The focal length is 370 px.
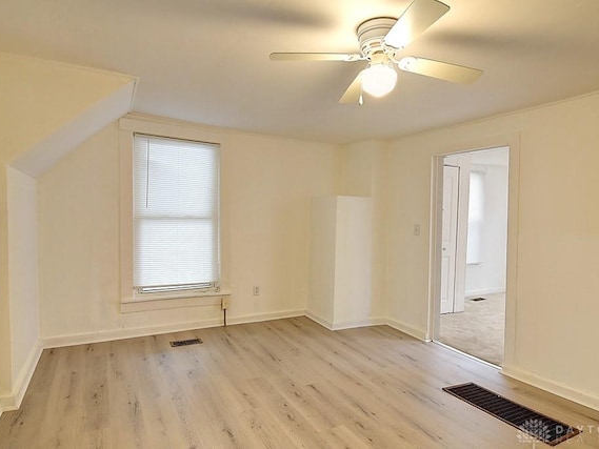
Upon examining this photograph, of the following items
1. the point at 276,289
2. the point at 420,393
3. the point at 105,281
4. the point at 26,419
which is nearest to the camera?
the point at 26,419

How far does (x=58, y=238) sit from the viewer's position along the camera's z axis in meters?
3.52

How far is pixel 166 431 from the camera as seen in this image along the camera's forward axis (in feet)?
7.40

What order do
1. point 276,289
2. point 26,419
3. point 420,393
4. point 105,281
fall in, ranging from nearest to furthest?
point 26,419 → point 420,393 → point 105,281 → point 276,289

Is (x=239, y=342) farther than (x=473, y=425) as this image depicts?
Yes

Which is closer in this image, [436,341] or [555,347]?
[555,347]

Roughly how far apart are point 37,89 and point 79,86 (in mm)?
234

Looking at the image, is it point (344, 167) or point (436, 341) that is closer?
point (436, 341)

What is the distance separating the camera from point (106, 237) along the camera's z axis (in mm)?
3713

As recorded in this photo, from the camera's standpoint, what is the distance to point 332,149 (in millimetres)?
4885

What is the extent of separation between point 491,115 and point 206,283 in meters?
3.32

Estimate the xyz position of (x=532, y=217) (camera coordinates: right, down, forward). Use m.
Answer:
(1.89, -0.06, 3.00)

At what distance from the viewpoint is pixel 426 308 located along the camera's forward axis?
3986mm

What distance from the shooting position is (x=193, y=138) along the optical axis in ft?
13.3

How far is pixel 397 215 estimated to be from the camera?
14.4 feet

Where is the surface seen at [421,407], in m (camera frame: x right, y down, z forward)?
(0.85, 1.27, 2.58)

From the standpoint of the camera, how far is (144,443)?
7.01ft

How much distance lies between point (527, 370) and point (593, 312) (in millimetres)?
723

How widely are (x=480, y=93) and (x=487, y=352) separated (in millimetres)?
2499

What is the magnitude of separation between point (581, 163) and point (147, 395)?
3.57 metres

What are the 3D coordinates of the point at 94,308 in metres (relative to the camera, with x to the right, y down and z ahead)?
(-2.01, 0.83, 3.68)

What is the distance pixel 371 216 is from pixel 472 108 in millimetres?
1717

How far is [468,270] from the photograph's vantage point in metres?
6.22
